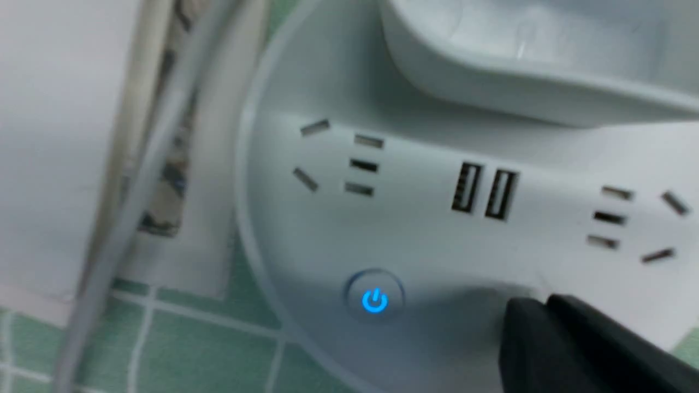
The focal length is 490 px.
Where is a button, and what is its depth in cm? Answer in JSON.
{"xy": [374, 295], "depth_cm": 13.1}
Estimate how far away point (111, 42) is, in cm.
12.1
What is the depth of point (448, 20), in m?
0.124
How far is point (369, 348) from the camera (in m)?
0.137
